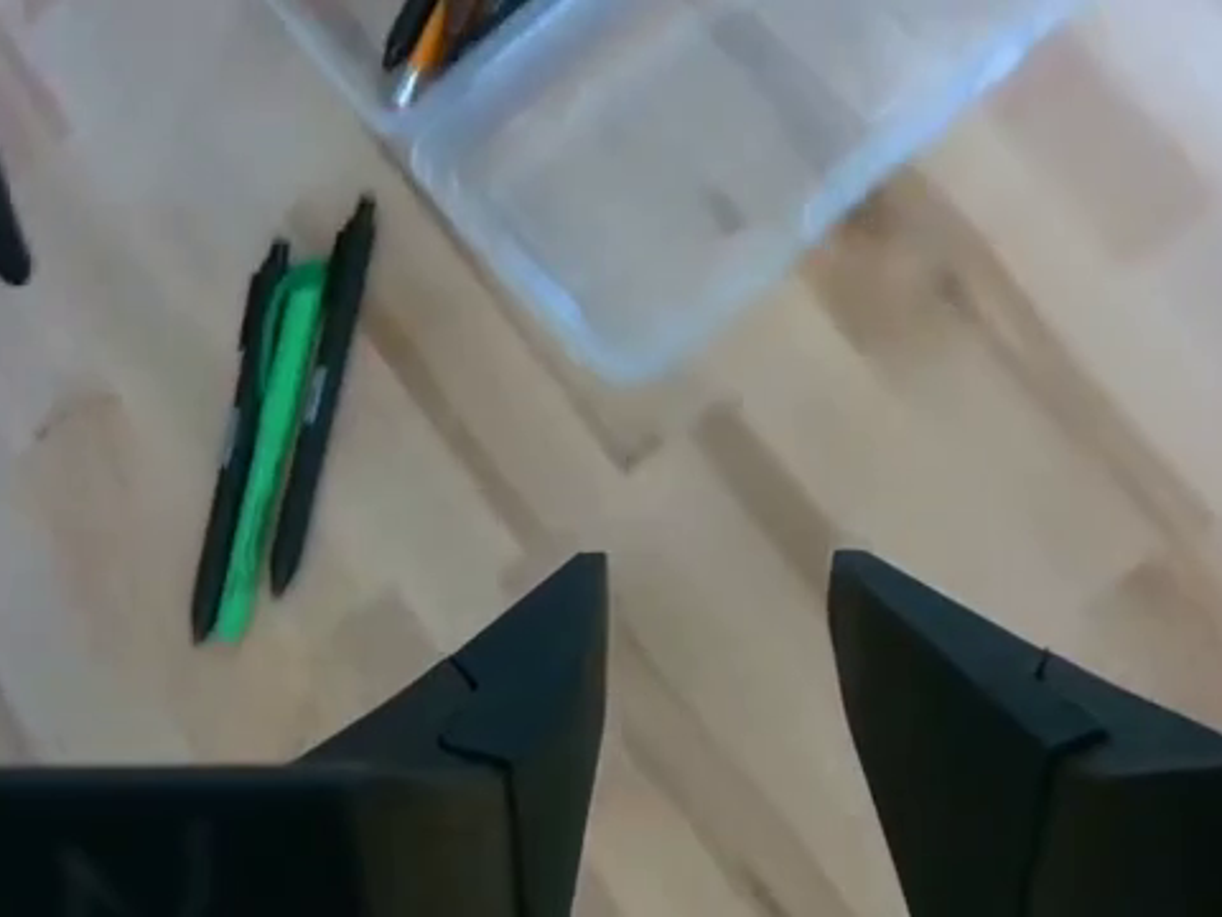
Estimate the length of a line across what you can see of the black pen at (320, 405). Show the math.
Physical size ~ 14.1 cm
Endpoints: (284, 593), (361, 200)
Size in pixels = sqrt((361 - 284)**2 + (593 - 200)**2) = 400 px
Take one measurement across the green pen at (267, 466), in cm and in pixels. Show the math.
Physical size ~ 13.2 cm
Endpoints: (239, 639), (301, 267)
Size in pixels = sqrt((301 - 239)**2 + (639 - 267)**2) = 377 px
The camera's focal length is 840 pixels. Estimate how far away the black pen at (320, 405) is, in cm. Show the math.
Depth = focal length * physical size / size in pixels = 840 * 14.1 / 400 = 29.6 cm
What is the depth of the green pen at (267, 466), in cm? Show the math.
Depth = focal length * physical size / size in pixels = 840 * 13.2 / 377 = 29.4 cm
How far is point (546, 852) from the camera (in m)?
0.069
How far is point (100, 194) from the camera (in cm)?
31.1
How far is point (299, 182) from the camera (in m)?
0.306
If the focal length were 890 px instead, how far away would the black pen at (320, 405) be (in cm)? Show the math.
Depth = focal length * physical size / size in pixels = 890 * 14.1 / 400 = 31.4 cm
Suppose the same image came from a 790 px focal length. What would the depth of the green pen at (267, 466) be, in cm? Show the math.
Depth = focal length * physical size / size in pixels = 790 * 13.2 / 377 = 27.7 cm
